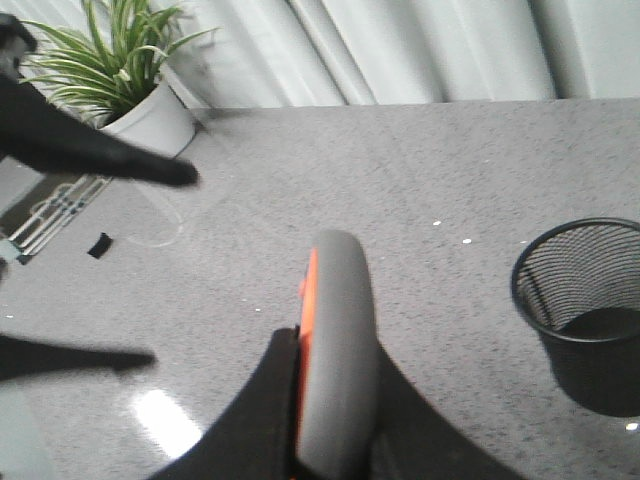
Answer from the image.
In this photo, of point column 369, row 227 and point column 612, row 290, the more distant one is point column 369, row 227.
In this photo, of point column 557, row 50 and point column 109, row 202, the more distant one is point column 109, row 202.
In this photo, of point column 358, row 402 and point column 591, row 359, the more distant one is point column 591, row 359.
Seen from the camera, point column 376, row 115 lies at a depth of 73.2cm.
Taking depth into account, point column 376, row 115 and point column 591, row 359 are 51.6cm apart.
